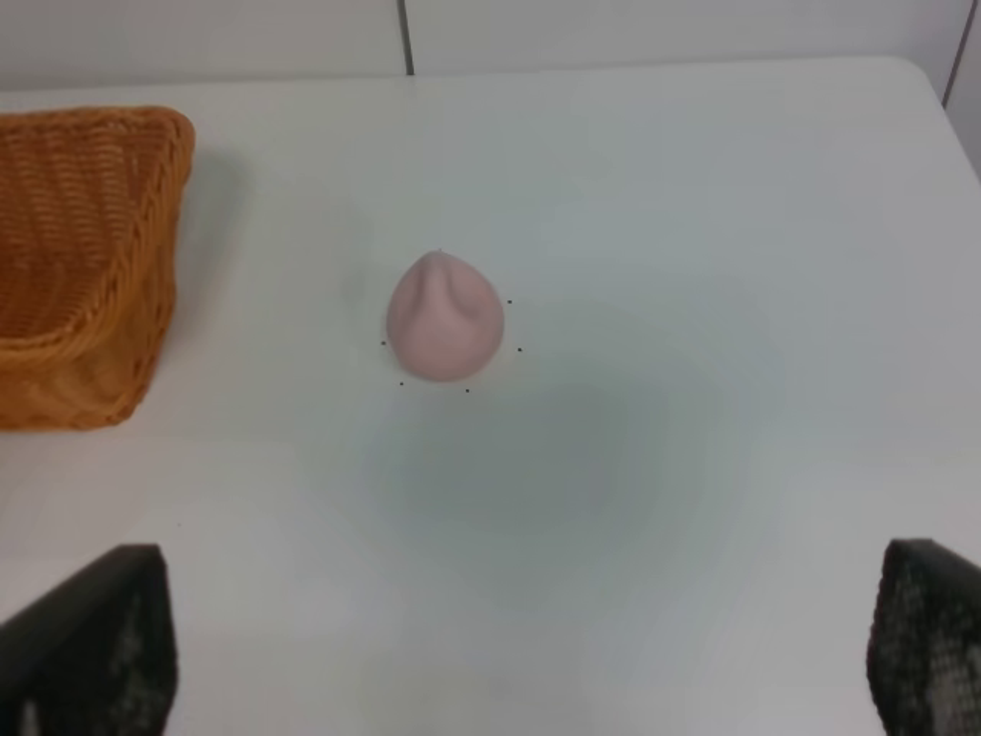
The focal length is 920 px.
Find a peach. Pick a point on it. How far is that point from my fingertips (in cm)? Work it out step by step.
Where the fingertips would meet: pixel (523, 611), depth ≈ 12.0 cm
Peach: pixel (445, 318), depth ≈ 48.1 cm
Forward = object depth - fingertip depth = 48.1 - 12.0 = 36.1 cm
Right of the fingertips ≈ -2.7 cm
Down from the fingertips ≈ -6.0 cm
Distance = sqrt(forward^2 + right^2 + down^2) = sqrt(36.1^2 + (-2.7)^2 + (-6.0)^2) = 36.7 cm
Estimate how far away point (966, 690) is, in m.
0.100
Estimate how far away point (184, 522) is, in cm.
44.6
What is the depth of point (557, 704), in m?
0.373
